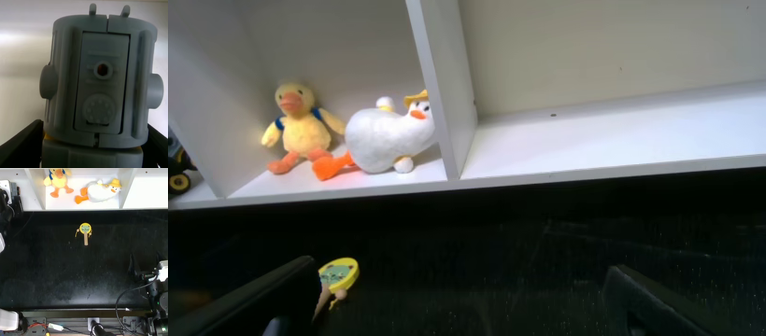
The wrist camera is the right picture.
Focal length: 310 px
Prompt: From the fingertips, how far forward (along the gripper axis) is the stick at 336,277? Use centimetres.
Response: 16.2 cm

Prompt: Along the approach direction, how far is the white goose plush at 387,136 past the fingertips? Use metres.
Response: 0.243 m

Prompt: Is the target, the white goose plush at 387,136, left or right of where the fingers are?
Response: Left

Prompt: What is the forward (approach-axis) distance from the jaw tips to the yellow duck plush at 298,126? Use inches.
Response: 13.3 in

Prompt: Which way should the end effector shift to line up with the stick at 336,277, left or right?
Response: Left

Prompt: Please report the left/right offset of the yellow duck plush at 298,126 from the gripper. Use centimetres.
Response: Left: 24.7 cm

